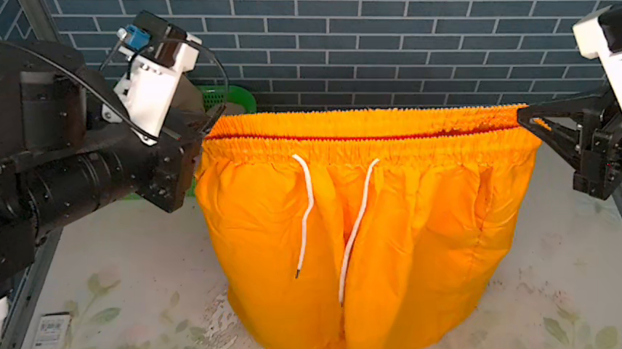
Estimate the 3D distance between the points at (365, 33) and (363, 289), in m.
0.648
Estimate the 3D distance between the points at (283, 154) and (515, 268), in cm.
65.4
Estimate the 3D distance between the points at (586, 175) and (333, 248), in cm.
28.1
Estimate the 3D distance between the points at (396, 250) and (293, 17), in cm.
63.9
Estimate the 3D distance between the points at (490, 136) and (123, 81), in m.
0.324
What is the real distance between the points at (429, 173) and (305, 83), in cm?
73.6
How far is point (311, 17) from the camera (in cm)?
107.1
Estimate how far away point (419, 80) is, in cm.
120.1
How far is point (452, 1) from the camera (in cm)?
103.6
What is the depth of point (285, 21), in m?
1.099
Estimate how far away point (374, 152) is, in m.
0.516
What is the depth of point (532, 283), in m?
0.980
